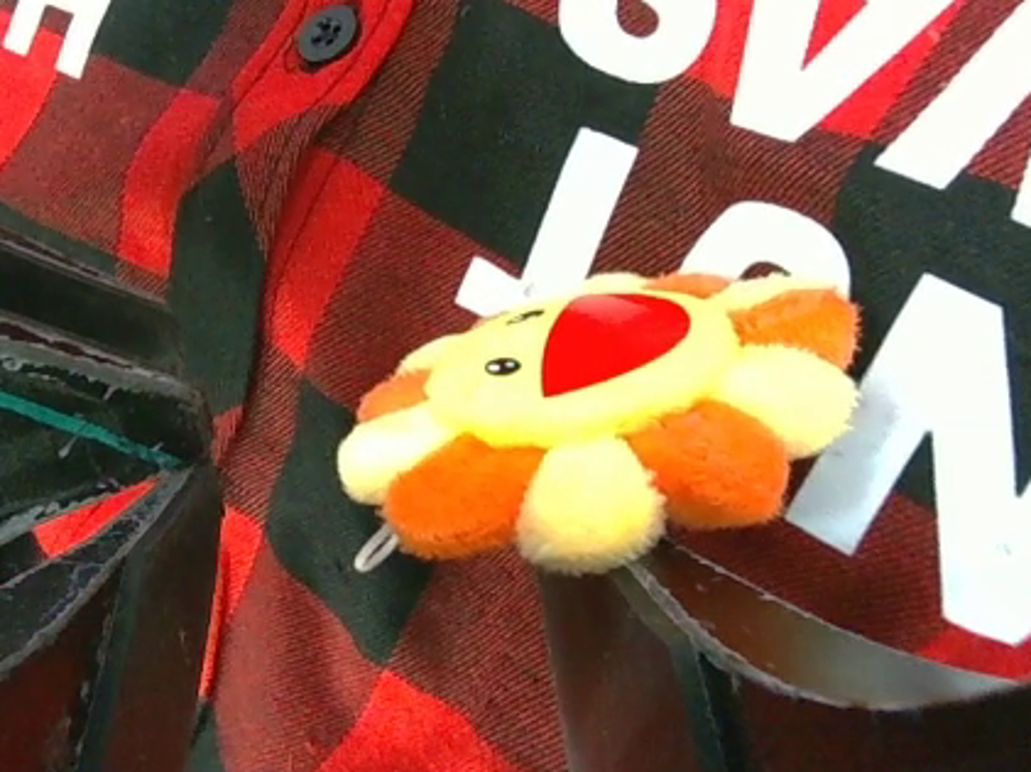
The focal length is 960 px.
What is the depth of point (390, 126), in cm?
17.0
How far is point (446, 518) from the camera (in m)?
0.11
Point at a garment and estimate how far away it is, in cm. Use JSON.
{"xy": [824, 18], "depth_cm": 13.2}
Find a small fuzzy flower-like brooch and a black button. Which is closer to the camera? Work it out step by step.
Small fuzzy flower-like brooch: pixel (606, 415), depth ≈ 10.5 cm
Black button: pixel (329, 35), depth ≈ 17.2 cm
Depths: 10.5 < 17.2
Closer: small fuzzy flower-like brooch
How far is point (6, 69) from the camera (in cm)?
20.9
